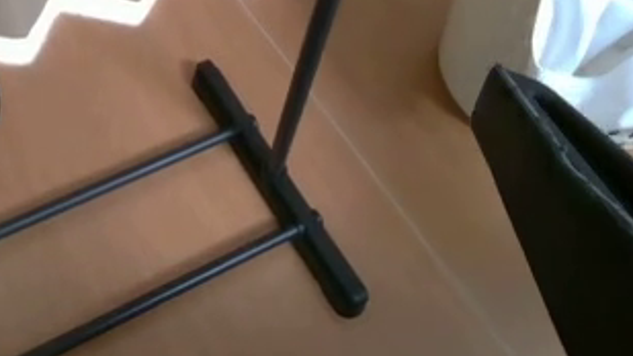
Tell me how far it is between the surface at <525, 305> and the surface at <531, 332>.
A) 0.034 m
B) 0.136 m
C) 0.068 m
A
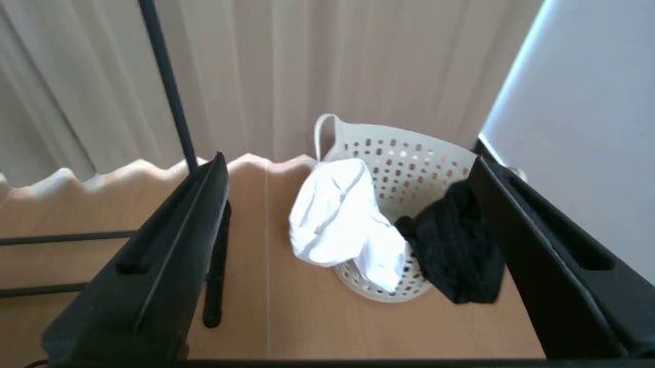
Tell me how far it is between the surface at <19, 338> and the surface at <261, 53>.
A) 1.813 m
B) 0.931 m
B
